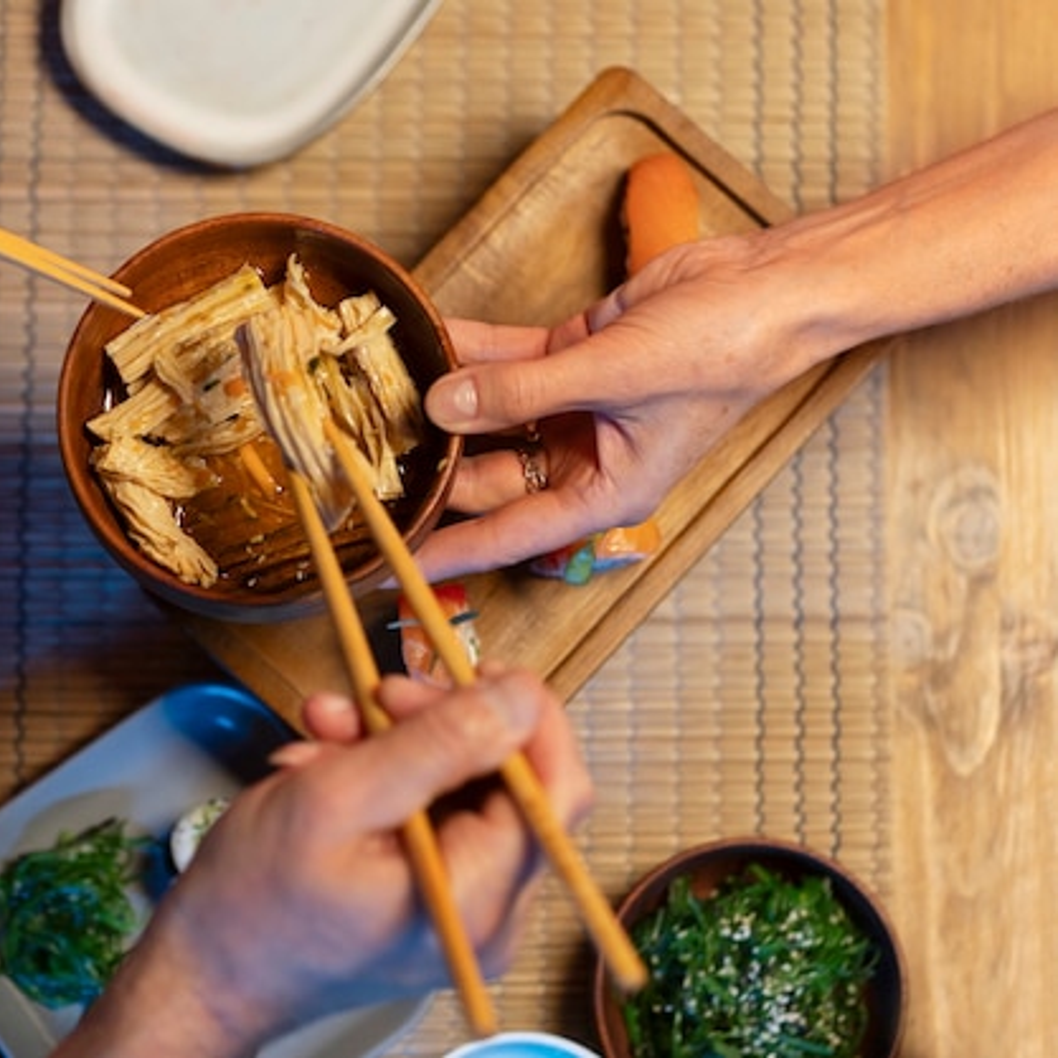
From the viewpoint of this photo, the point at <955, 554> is 0.905 meters away.
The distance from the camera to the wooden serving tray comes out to 0.853 meters.
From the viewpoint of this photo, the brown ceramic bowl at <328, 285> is 0.773 meters away.
